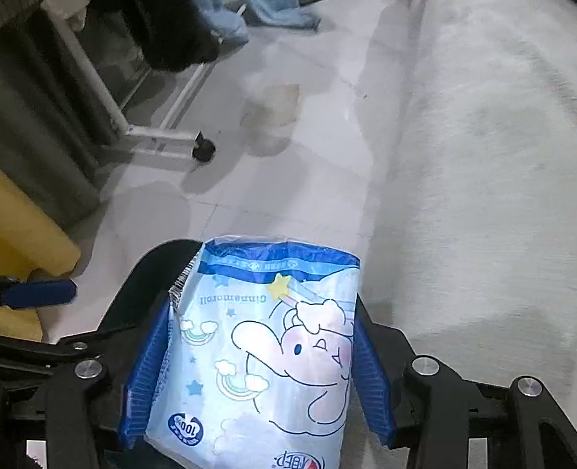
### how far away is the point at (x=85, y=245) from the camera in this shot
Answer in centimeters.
71 centimeters.

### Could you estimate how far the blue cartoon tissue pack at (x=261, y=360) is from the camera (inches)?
4 inches.

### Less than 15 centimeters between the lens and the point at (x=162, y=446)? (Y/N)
Y.

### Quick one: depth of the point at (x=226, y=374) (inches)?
4 inches.

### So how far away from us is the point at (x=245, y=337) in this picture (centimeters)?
11 centimeters.

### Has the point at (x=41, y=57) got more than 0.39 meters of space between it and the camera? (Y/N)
Y.

